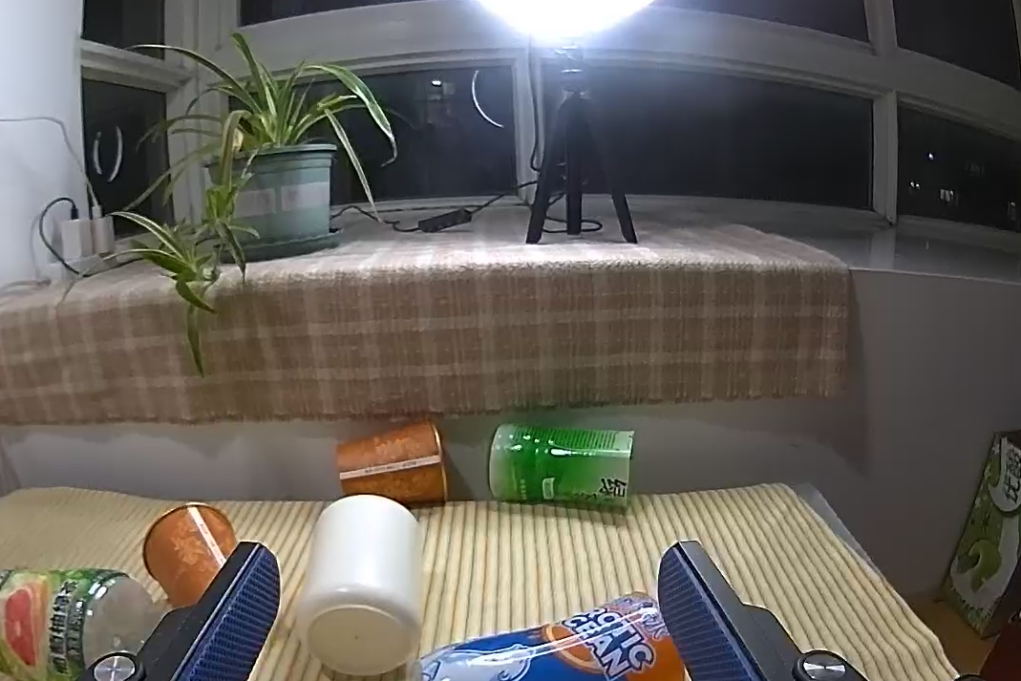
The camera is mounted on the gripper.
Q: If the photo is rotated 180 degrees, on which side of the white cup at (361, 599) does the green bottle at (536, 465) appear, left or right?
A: left
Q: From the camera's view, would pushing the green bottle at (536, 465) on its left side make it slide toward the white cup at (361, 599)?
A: no
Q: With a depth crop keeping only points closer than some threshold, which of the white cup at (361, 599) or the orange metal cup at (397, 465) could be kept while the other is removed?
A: the white cup
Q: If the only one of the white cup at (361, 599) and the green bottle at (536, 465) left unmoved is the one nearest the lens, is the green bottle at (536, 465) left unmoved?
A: no
